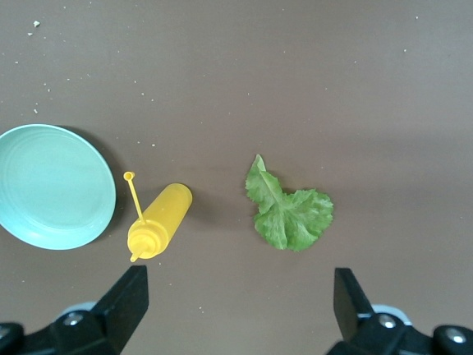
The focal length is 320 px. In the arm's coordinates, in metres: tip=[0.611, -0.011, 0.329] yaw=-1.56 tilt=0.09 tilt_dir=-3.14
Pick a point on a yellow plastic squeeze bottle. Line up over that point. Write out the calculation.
Yellow plastic squeeze bottle: at (150, 233)
Spot straight below the gripper: (255, 153)
Gap right in the picture ≈ -0.117 m
Gap up in the picture ≈ -0.061 m
Picture right, in the arm's axes = (cos(yaw), sin(yaw)) = (cos(-1.56), sin(-1.56)) = (0.011, -1.000)
Picture up, in the arm's axes = (-sin(yaw), cos(yaw)) = (1.000, 0.011)
Move = gap right × picture right + gap up × picture up = -0.117 × (0.011, -1.000) + (-0.061) × (1.000, 0.011) = (-0.062, 0.116) m
Goal = tip + move = (0.611, -0.011) + (-0.062, 0.116) = (0.549, 0.105) m
Length of the move = √((-0.062)² + 0.116²) = 0.132 m
Lined up before the move (within 0.02 m)? 0.132 ≥ 0.02, so no
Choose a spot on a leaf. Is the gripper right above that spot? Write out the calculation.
Leaf: at (291, 221)
Spot straight below the gripper: (255, 153)
Gap right in the picture ≈ 0.054 m
Gap up in the picture ≈ -0.110 m
Picture right, in the arm's axes = (cos(yaw), sin(yaw)) = (cos(-1.56), sin(-1.56)) = (0.011, -1.000)
Picture up, in the arm's axes = (-sin(yaw), cos(yaw)) = (1.000, 0.011)
Move = gap right × picture right + gap up × picture up = 0.054 × (0.011, -1.000) + (-0.110) × (1.000, 0.011) = (-0.109, -0.055) m
Goal = tip + move = (0.611, -0.011) + (-0.109, -0.055) = (0.502, -0.066) m
Length of the move = √((-0.109)² + (-0.055)²) = 0.122 m
Lined up (within 0.02 m)? 0.122 ≥ 0.02, so no
